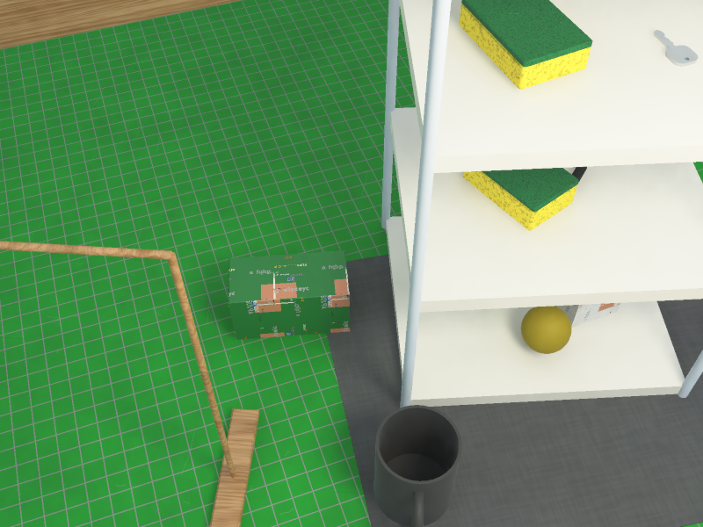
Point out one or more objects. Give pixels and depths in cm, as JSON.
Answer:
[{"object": "sponge", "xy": [526, 39], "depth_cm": 65.9}, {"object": "box", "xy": [289, 294], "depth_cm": 92.6}]

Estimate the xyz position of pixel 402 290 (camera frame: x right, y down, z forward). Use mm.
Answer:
(62, 33, 1002)

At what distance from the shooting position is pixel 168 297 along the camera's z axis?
1.022m

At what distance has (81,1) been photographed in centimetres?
296.6

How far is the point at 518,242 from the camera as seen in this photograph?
805 millimetres

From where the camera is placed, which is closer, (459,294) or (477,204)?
(459,294)

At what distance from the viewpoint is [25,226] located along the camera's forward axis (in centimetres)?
109.9

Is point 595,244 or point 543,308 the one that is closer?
point 595,244

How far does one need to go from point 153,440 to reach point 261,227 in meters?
0.328

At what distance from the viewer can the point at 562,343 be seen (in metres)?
0.910

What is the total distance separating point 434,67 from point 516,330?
1.608 feet

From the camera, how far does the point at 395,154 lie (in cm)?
88.6

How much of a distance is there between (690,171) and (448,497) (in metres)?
0.429

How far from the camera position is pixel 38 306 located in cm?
101.4

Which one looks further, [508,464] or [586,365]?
[586,365]

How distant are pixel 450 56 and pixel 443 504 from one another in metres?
0.436

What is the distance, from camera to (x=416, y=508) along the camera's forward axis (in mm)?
750

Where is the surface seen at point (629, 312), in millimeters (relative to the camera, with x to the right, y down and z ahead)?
(336, 59, 978)
